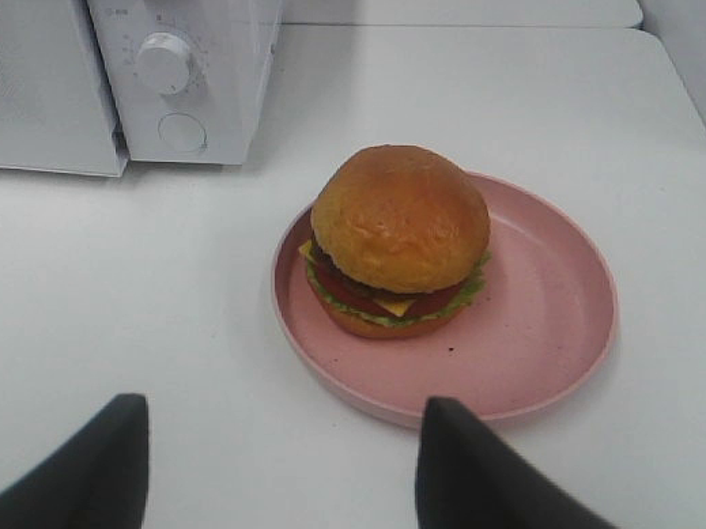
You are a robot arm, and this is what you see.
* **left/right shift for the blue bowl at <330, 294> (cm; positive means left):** No blue bowl visible.
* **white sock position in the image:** White sock not found.
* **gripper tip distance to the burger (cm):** 25.3
